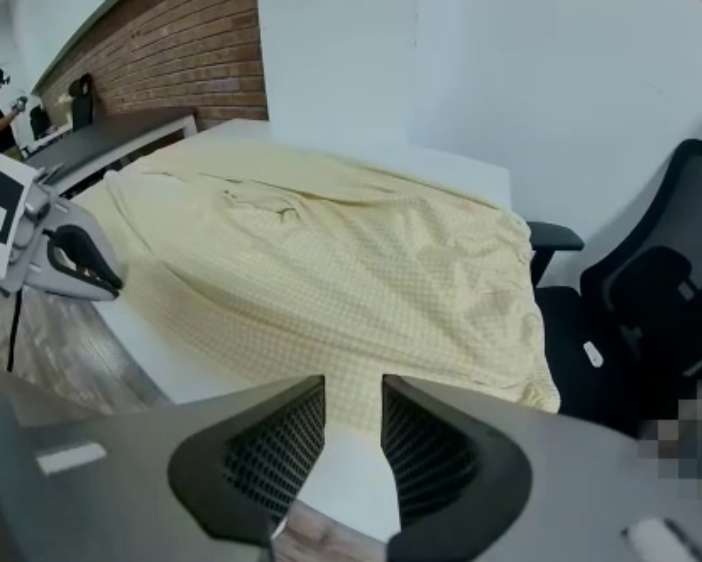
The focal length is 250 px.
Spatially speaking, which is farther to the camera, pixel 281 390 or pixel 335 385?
pixel 335 385

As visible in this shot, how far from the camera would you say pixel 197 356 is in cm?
19.8

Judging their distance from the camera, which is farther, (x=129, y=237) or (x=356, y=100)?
(x=356, y=100)

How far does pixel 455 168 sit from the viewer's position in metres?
0.441

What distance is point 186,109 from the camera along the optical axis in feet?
3.054

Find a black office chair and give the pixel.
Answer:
(696, 264)

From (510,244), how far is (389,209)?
0.152 m

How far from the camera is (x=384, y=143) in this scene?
527 millimetres

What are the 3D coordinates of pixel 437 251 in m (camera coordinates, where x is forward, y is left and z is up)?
(0.264, -0.093, 0.031)

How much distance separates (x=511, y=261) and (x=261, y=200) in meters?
0.324

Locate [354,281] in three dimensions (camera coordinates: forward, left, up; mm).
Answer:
(245, -3, -1)

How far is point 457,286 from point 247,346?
19.7 cm

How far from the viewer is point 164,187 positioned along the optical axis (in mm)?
381

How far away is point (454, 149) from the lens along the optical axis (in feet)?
2.146

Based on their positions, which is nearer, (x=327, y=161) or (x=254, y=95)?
(x=327, y=161)

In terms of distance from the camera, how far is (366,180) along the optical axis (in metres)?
0.375

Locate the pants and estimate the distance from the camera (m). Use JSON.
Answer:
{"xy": [323, 247], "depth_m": 0.273}

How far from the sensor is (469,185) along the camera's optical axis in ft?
1.301

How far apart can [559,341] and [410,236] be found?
0.577m
